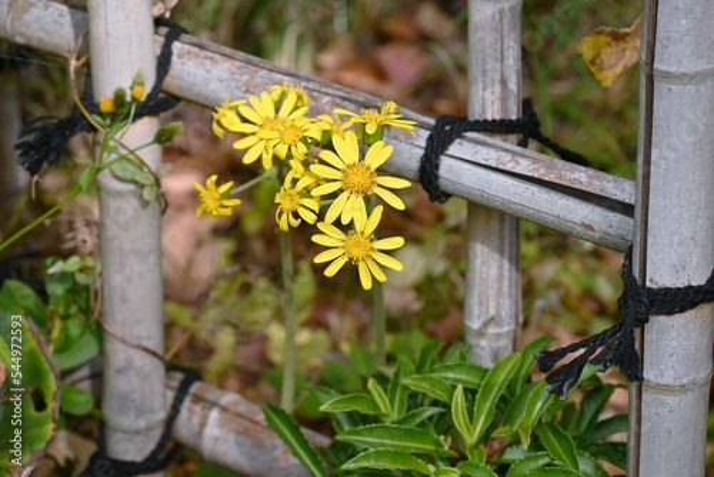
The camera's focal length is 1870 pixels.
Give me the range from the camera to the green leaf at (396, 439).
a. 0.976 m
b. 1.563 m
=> a. 0.976 m
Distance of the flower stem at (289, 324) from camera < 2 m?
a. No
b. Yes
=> b. Yes
